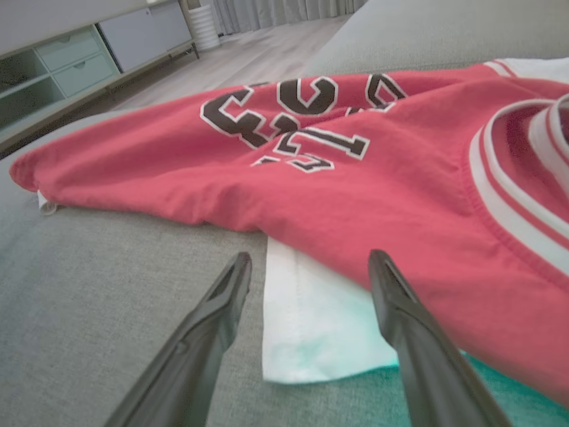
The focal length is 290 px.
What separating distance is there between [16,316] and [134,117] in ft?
0.562

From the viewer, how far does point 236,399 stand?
0.111 m

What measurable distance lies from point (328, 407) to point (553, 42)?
1.934 ft

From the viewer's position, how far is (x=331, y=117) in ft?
0.747

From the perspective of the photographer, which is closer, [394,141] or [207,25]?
[394,141]

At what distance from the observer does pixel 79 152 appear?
262 millimetres

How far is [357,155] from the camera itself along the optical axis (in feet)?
0.589

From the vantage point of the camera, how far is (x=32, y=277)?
0.663 ft

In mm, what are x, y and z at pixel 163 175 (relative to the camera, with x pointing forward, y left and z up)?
(227, 89, 28)

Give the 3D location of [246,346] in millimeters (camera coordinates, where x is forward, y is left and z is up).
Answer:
(124, 16, -58)

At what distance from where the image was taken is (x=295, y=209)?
145 millimetres

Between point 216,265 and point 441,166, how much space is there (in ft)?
0.435

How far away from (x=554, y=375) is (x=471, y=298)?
3.2 cm

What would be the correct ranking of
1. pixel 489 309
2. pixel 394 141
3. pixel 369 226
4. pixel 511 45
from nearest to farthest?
pixel 489 309 < pixel 369 226 < pixel 394 141 < pixel 511 45

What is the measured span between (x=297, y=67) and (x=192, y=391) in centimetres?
208.1

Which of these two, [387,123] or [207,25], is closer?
[387,123]

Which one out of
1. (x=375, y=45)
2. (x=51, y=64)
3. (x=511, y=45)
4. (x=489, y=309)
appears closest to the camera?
(x=489, y=309)

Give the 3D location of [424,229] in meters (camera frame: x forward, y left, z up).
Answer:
(0.126, -0.063, -0.007)

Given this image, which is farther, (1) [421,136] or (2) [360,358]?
(1) [421,136]

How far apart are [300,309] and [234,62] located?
8.697ft

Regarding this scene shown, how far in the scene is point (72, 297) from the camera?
17.7 cm

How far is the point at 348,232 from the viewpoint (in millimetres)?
130

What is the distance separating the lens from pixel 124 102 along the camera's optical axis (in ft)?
7.197
